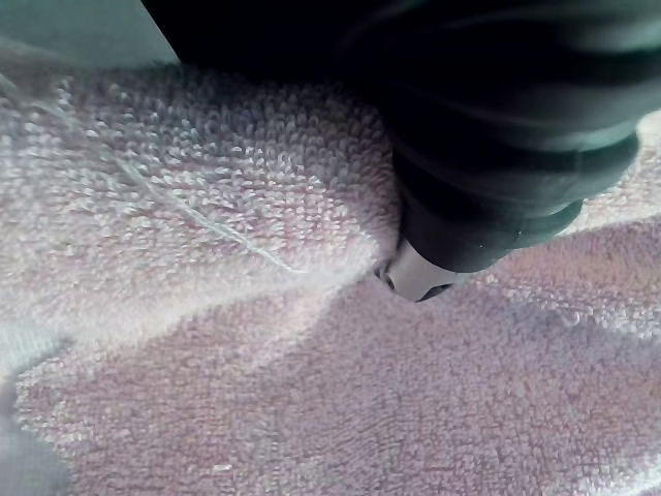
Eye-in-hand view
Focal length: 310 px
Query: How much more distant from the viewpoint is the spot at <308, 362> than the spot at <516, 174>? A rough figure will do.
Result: about 2in
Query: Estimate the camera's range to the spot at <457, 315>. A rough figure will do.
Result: about 5in
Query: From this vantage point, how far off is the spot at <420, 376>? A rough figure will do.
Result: about 5in
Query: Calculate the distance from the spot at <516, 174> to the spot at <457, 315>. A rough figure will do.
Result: about 3in
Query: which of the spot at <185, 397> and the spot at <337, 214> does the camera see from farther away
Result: the spot at <185, 397>
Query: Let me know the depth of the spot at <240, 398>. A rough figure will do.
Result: about 5in
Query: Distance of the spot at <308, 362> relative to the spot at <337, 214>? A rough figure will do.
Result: about 3in
